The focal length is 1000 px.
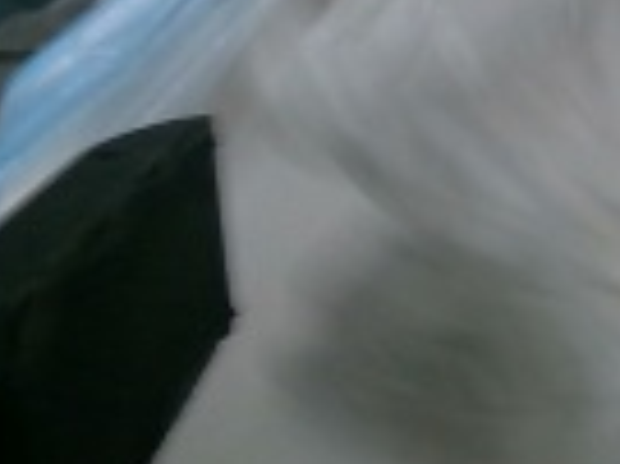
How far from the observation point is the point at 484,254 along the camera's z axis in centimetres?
26.6

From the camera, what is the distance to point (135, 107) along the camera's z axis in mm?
187

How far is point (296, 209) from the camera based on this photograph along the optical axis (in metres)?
0.24

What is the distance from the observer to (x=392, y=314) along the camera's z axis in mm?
265

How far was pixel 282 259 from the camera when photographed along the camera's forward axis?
0.25 m

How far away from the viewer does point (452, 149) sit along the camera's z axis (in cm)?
25.0
